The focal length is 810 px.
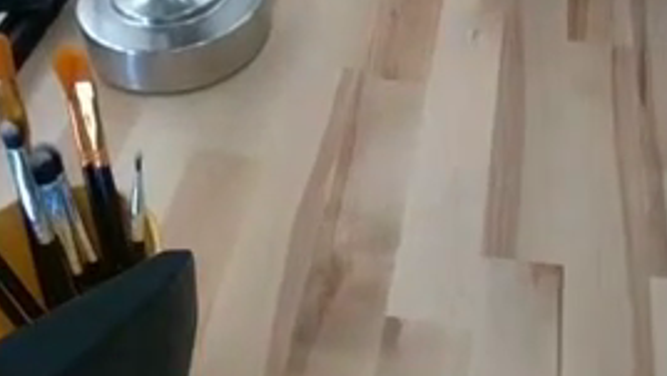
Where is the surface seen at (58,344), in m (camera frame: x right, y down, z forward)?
(-0.026, 0.015, 0.080)

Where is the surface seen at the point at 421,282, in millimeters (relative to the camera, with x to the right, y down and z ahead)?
(46, 49, 420)

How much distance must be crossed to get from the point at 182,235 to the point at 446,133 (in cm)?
16.6

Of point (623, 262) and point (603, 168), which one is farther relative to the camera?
point (603, 168)

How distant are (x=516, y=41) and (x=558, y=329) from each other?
219 mm

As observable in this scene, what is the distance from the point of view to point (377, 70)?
20.64 inches

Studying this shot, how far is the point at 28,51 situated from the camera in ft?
1.81

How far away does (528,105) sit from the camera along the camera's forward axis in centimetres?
49.6

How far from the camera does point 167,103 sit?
517mm

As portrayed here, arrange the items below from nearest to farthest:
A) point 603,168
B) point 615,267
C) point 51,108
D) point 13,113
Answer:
1. point 13,113
2. point 615,267
3. point 603,168
4. point 51,108

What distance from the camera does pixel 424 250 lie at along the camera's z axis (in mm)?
432

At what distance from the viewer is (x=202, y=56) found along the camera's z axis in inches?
20.10

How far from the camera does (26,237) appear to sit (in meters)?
0.34

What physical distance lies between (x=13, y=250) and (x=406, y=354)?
0.18m

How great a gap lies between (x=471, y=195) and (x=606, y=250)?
0.08m

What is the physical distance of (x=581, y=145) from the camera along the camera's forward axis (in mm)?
472

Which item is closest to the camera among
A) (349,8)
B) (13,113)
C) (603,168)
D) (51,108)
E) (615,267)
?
(13,113)

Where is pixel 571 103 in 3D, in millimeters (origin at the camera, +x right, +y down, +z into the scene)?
(149, -53, 495)

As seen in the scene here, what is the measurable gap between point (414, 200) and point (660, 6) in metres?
0.25

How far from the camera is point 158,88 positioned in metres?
0.52

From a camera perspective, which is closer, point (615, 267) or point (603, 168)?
point (615, 267)

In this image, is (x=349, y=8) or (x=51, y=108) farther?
(x=349, y=8)

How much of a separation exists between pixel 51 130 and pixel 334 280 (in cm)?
21.0
